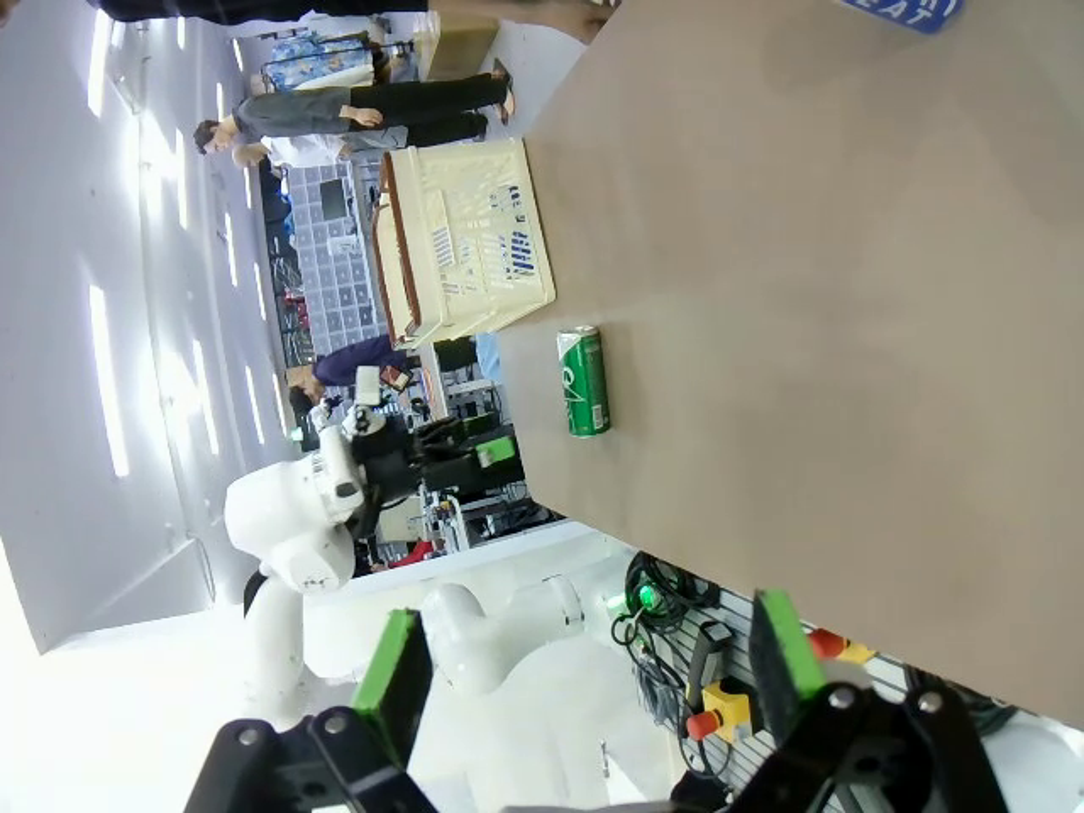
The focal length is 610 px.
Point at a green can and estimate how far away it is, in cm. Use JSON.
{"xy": [583, 381], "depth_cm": 72.3}
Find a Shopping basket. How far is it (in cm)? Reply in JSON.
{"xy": [468, 236], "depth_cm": 79.5}
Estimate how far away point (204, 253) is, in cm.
513.6
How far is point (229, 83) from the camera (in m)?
6.20
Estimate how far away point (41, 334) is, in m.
2.06
